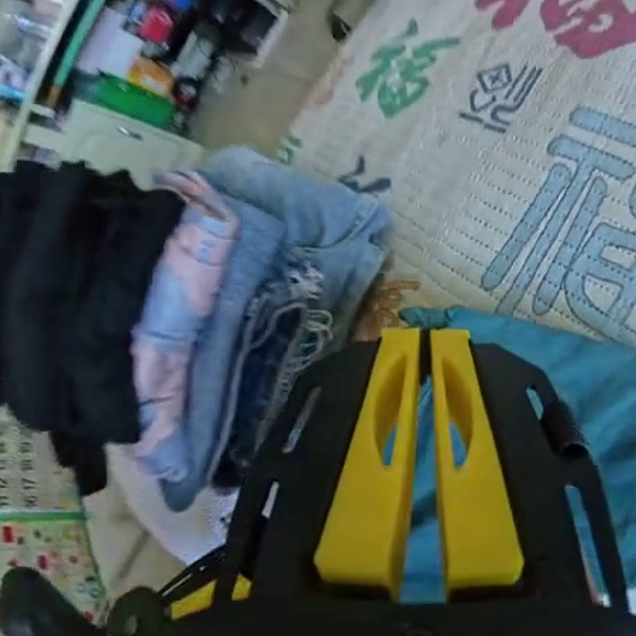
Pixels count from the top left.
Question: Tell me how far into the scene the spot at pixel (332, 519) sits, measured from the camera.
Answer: 6.7 cm

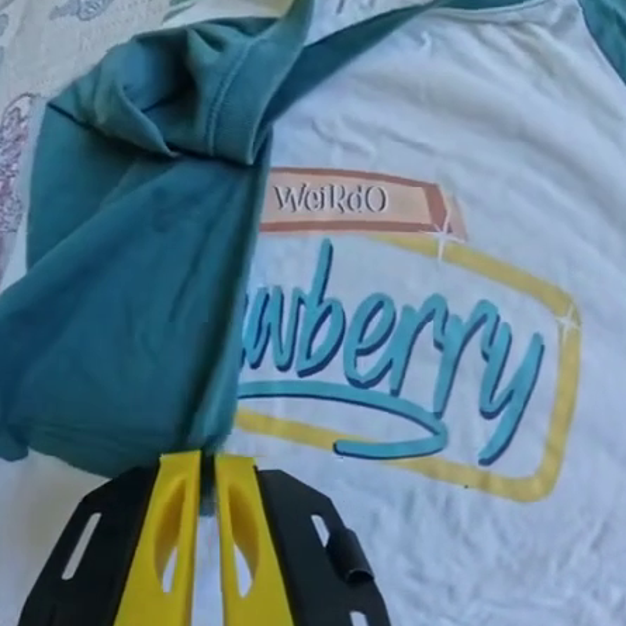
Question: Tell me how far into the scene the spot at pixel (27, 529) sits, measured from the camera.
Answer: 14.7 cm

